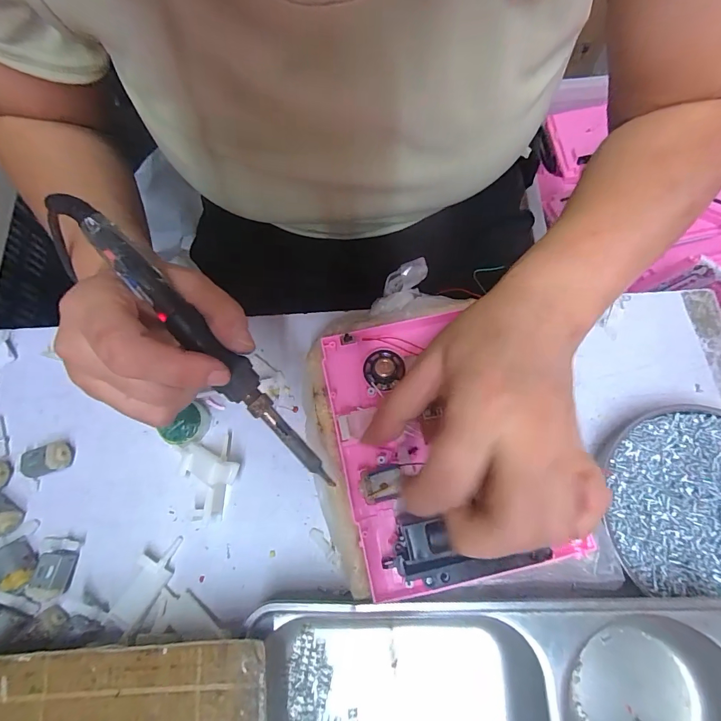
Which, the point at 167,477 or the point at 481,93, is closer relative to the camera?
the point at 481,93

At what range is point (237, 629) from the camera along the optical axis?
0.24 metres

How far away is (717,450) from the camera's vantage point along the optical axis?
26.0 cm

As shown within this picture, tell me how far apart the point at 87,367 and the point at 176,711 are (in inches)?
7.06

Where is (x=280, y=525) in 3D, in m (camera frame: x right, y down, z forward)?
(-0.056, 0.115, 0.271)

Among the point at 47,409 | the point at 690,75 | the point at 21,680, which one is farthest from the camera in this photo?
the point at 47,409

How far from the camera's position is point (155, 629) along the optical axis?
0.805ft

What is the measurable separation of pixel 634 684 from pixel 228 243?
20.53 inches

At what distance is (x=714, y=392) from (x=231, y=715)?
1.229 feet

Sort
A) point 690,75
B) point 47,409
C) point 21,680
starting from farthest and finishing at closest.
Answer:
point 47,409 → point 690,75 → point 21,680

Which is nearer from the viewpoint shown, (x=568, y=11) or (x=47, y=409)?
(x=568, y=11)

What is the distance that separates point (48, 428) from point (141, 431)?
0.07 m

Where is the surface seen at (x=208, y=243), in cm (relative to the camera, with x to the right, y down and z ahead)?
(-18.1, -14.0, 46.3)

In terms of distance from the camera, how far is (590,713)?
0.23 m

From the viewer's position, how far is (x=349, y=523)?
9.24 inches

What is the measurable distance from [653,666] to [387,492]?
0.632 feet

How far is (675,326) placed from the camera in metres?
0.31

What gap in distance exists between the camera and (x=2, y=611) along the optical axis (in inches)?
9.48

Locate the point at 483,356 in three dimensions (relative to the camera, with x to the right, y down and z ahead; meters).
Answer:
(0.056, -0.002, 0.178)

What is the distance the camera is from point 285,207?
0.27 metres

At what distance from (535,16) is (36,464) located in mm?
398

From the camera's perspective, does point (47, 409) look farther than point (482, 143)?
Yes

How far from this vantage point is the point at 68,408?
0.30 metres
